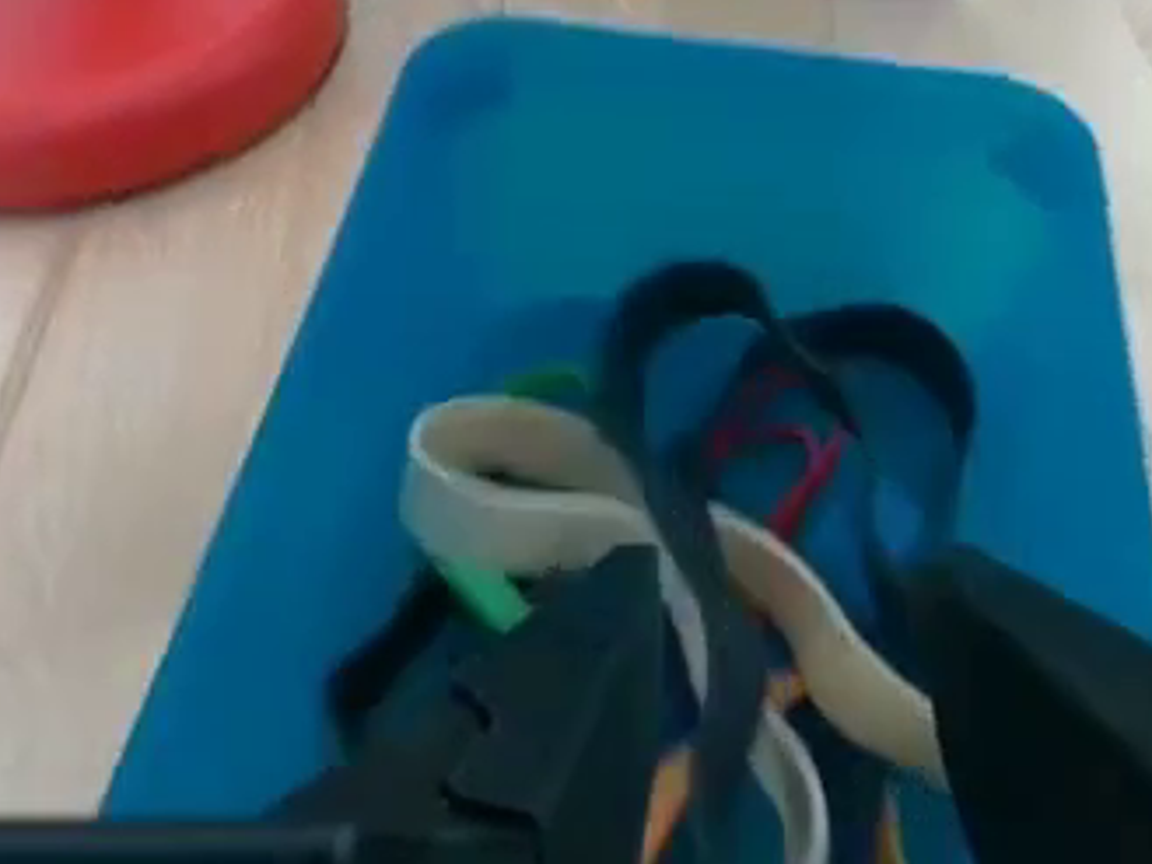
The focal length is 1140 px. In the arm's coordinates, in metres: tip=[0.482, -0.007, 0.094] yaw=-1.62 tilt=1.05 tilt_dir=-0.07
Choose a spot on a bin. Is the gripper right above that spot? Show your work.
Bin: at (800, 704)
Spot straight below the gripper: (737, 814)
Error right in the image: about 0.012 m
Error up in the image: about 0.023 m
Image right, in the arm's axes = (cos(yaw), sin(yaw)) = (cos(-1.62), sin(-1.62)) = (-0.049, -0.999)
Image up, in the arm's axes = (-sin(yaw), cos(yaw)) = (0.999, -0.049)
Move = error right * image right + error up * image up = 0.012 * (-0.049, -0.999) + 0.023 * (0.999, -0.049) = (0.022, -0.013) m
Target = tip + move = (0.482, -0.007) + (0.022, -0.013) = (0.504, -0.020) m
Distance to move = sqrt(0.022^2 + (-0.013)^2) = 0.026 m
Lined up (within 0.02 m)? 0.026 >= 0.02, so no
